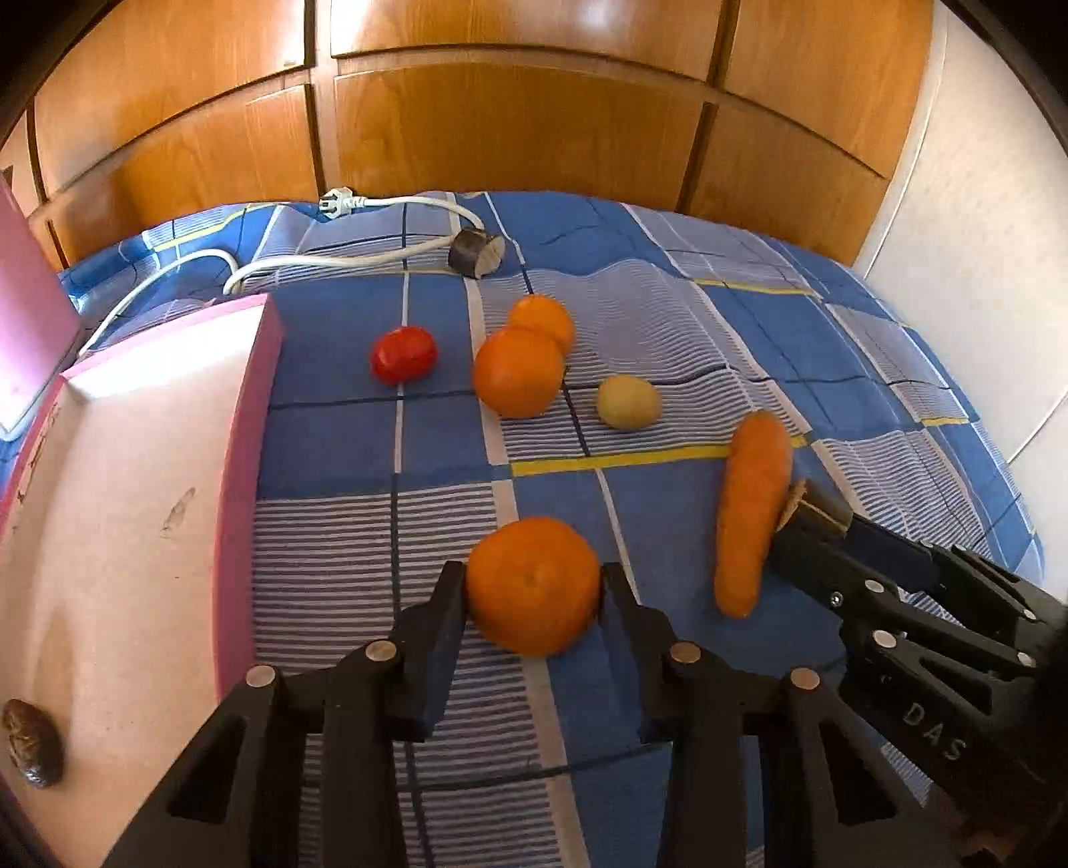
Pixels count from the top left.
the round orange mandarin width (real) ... 0.037 m
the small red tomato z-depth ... 0.170 m
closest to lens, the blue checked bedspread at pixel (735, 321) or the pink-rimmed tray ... The pink-rimmed tray
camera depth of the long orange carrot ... 0.134 m
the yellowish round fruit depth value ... 0.167 m
